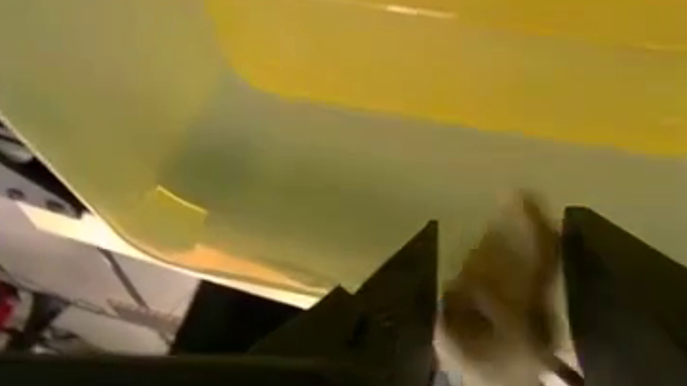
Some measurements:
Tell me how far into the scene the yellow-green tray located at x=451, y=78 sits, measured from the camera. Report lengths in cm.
The camera is 19.1 centimeters from the yellow-green tray located at x=451, y=78.

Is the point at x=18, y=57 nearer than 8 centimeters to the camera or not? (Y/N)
N

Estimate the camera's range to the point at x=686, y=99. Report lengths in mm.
Approximately 165 millimeters.

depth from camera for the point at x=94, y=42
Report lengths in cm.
I'd say 16.6 centimeters.

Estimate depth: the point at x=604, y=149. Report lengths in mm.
I'd estimate 196 millimeters.

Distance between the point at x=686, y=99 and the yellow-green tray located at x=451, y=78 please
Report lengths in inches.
I'd say 2.8 inches.

